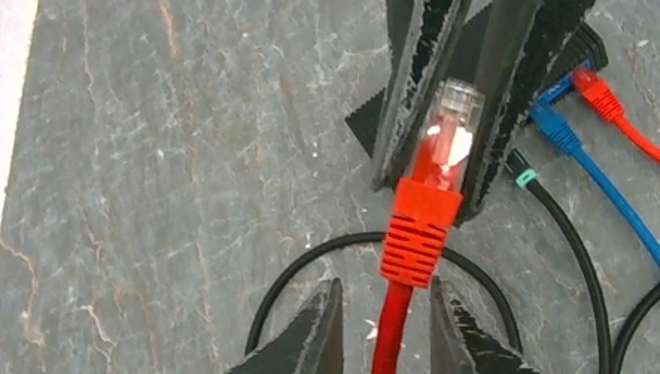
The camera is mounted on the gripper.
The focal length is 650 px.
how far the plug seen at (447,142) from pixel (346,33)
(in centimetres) 33.4 cm
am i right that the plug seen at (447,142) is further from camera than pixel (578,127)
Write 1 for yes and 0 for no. 0
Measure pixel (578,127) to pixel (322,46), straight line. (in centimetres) 18.7 cm
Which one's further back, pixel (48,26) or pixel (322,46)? pixel (48,26)
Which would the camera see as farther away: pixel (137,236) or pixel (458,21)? pixel (137,236)
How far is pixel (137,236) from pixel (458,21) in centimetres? 39.9 cm
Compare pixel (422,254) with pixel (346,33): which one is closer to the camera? pixel (422,254)
